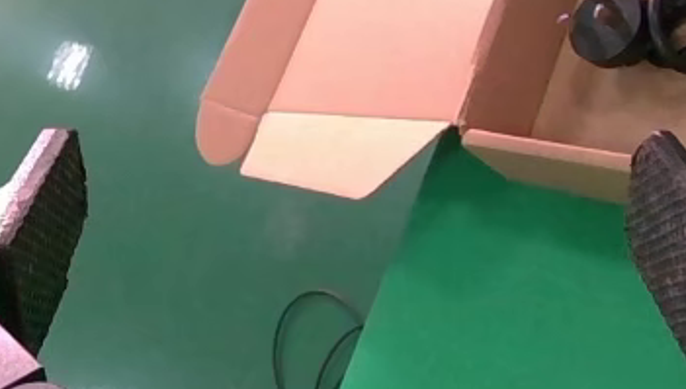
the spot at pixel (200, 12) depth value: 76.2 inches.
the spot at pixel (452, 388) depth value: 15.3 inches.
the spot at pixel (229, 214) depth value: 65.3 inches.
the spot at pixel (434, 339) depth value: 15.8 inches.
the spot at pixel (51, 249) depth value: 5.4 inches.
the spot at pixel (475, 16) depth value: 16.2 inches.
